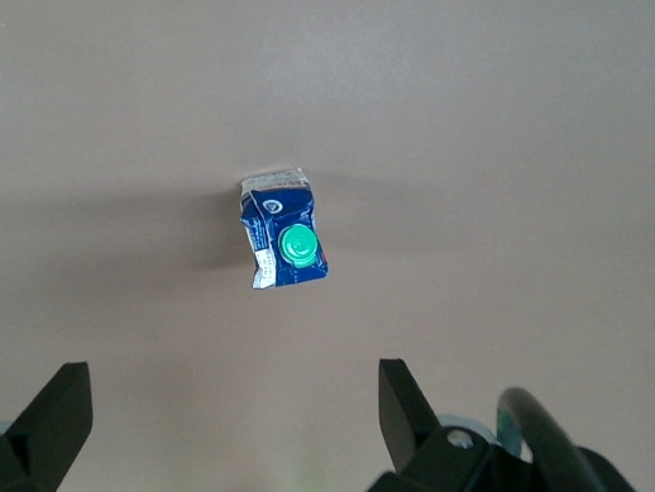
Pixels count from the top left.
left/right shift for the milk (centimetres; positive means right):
2.7
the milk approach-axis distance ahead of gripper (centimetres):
24.5
